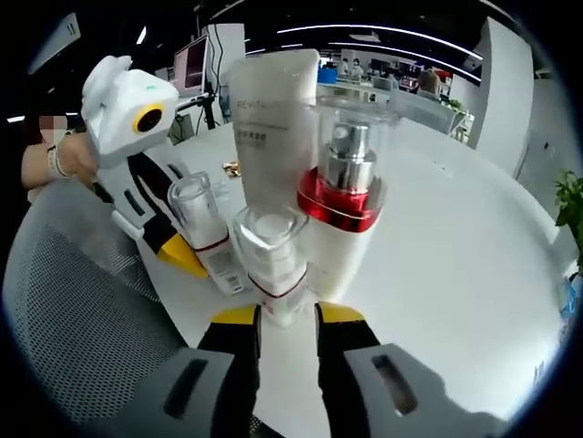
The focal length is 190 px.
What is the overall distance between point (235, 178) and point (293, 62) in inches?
11.32

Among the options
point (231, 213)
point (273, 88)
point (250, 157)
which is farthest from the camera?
point (231, 213)

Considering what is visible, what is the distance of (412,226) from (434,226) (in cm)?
4.7

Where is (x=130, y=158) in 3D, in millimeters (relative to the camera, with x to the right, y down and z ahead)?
(-139, -53, 119)

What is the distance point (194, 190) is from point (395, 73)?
16.332ft

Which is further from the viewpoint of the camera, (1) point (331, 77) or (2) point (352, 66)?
(2) point (352, 66)

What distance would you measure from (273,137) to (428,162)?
49.0 cm

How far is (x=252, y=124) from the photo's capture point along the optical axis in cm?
9.1

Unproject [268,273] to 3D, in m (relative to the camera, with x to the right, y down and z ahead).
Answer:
(-0.010, 0.025, 0.084)

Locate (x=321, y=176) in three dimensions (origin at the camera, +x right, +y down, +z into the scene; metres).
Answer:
(0.013, -0.018, 0.079)

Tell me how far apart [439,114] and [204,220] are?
1.212m

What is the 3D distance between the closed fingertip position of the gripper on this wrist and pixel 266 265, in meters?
0.062

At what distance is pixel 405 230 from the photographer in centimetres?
22.9

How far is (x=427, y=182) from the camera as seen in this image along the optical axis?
31.7 centimetres

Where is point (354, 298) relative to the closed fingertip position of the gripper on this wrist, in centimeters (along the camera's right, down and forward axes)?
(5.3, 2.3, 4.2)

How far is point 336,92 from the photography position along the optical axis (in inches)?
91.56

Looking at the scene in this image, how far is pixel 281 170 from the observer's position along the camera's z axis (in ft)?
0.312

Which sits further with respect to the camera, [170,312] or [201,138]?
[201,138]

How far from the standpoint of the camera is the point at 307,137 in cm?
7.9

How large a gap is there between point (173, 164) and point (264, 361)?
195mm

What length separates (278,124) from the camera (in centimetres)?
8.2

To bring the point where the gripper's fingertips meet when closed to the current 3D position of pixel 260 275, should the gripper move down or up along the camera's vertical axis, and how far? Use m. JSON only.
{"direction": "up", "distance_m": 0.029}

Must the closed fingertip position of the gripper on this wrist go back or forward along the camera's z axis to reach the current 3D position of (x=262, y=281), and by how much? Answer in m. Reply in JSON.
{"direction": "back", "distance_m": 0.037}

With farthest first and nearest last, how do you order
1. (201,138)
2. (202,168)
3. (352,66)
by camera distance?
(352,66) > (201,138) > (202,168)

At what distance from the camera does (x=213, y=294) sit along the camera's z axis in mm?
175

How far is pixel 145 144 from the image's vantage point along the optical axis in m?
0.121

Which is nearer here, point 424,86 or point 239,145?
point 239,145
